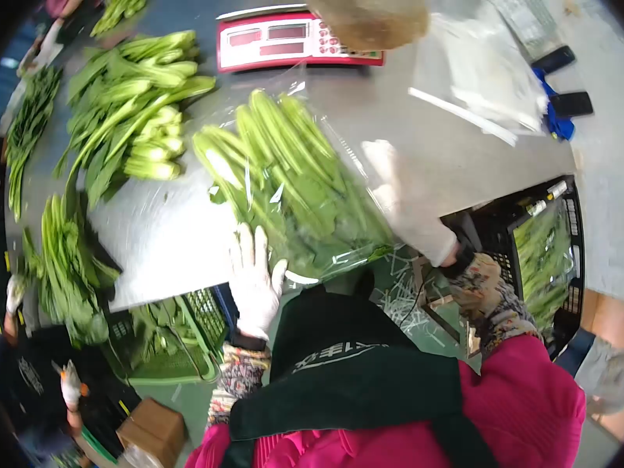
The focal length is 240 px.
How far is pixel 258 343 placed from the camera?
334 mm

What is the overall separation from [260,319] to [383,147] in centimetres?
30.8

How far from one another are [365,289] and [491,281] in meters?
0.967

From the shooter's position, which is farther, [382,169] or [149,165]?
[149,165]

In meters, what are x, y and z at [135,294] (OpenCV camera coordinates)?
(-0.376, 0.126, 0.394)

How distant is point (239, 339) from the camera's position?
346 mm

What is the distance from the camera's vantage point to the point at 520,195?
1.593 ft

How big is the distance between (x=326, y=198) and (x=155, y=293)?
378mm

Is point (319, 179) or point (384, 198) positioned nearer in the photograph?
point (384, 198)

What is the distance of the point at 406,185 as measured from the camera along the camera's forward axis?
0.265 metres

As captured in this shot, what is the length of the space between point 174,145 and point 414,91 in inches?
17.97

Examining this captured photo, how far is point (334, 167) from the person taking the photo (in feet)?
1.144

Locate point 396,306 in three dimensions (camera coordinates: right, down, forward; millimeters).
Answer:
(466, 397, 1218)

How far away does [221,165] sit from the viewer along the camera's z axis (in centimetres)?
34.7

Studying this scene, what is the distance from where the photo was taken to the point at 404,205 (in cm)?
27.1

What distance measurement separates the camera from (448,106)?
14.28 inches

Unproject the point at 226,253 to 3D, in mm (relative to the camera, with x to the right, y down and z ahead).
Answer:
(-143, 31, 382)

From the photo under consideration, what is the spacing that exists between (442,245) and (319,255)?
0.185 metres

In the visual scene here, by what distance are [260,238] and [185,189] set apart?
0.175 m

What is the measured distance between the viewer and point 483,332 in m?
0.257
